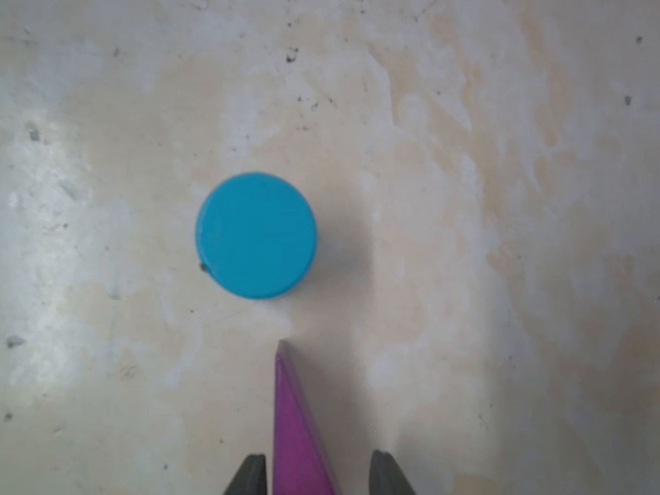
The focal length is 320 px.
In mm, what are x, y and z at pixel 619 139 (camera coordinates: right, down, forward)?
(119, -41, 141)

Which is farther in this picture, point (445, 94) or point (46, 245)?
point (445, 94)

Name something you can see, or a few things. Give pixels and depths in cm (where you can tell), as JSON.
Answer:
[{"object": "upright blue cylinder", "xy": [256, 234], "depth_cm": 8.1}, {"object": "purple wedge", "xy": [300, 450]}]

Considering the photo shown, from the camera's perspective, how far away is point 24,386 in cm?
9.6

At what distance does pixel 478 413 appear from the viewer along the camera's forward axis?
4.58 inches

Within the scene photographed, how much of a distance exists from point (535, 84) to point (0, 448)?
0.22 meters

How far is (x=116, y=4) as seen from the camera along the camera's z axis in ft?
0.38

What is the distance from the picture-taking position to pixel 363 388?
11.0 cm

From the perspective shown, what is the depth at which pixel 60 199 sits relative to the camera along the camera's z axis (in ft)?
0.34

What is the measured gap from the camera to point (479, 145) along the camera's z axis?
0.13 metres

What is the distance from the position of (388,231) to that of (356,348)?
4.1cm

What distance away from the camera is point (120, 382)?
100 millimetres

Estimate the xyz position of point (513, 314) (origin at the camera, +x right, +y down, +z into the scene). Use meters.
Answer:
(0.070, 0.024, 0.124)

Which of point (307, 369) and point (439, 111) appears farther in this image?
point (439, 111)

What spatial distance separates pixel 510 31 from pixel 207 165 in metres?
0.13

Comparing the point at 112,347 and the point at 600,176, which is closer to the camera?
the point at 112,347

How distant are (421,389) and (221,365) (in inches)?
2.77

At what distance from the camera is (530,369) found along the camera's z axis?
0.12 meters
